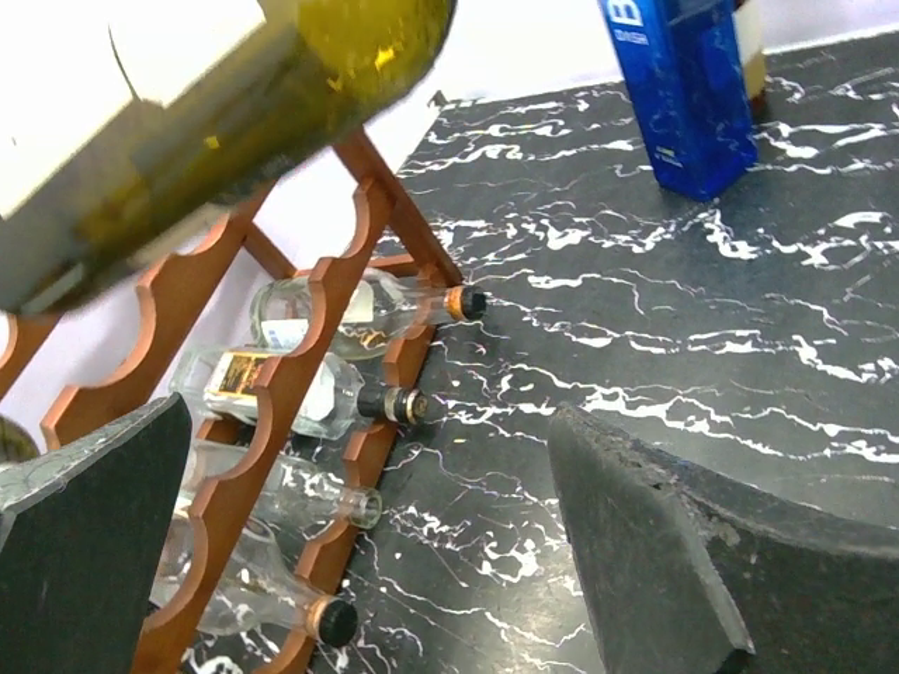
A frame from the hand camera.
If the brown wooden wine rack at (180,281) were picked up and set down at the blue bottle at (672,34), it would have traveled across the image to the right.
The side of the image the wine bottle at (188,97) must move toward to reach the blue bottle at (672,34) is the right.
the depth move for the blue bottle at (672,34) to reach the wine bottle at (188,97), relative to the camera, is closer
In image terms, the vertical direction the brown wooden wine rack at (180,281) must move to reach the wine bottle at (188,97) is up.
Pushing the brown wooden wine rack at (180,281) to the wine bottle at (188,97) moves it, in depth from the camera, closer
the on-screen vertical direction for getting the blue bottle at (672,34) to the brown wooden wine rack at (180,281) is down
